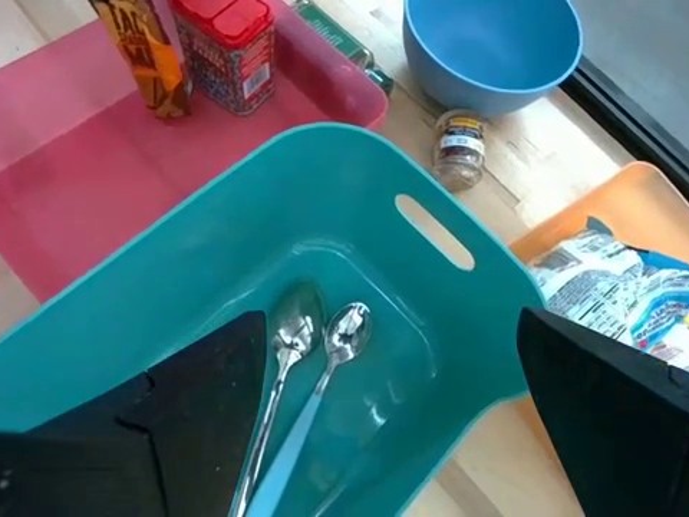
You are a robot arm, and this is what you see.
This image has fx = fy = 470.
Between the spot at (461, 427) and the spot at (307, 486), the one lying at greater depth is the spot at (307, 486).
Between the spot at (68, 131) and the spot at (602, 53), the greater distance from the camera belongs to the spot at (602, 53).
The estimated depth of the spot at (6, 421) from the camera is 9 in.
